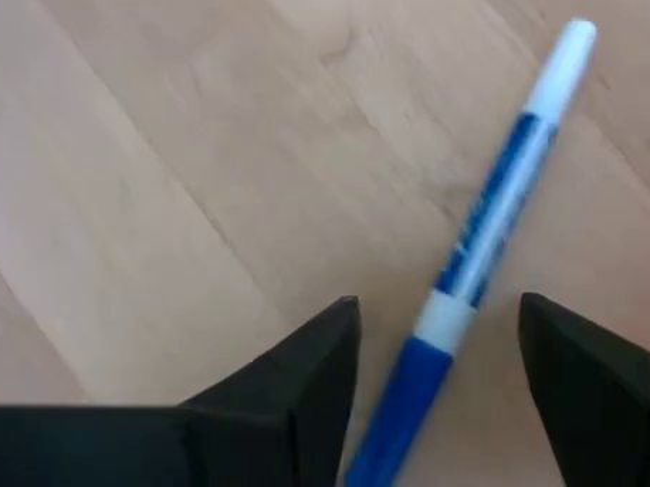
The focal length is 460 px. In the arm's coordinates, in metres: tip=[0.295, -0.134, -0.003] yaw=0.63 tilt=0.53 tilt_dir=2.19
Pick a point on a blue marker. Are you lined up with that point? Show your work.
Blue marker: pixel (481, 253)
Where the gripper would land: (435, 312)
Offset right in the picture ≈ 0.010 m
Offset up in the picture ≈ 0.014 m
Picture right, in the arm's axes = (cos(yaw), sin(yaw)) = (cos(0.63), sin(0.63)) = (0.808, 0.589)
Picture up, in the arm's axes = (-sin(yaw), cos(yaw)) = (-0.589, 0.808)
Move = offset right × picture right + offset up × picture up = 0.010 × (0.808, 0.589) + 0.014 × (-0.589, 0.808) = (0.000, 0.017) m
New position = tip + move = (0.295, -0.134) + (0.000, 0.017) = (0.295, -0.117) m
Length of the move = √(0.000² + 0.017²) = 0.017 m
Lined up (within 0.02 m)? 0.017 < 0.02, so yes
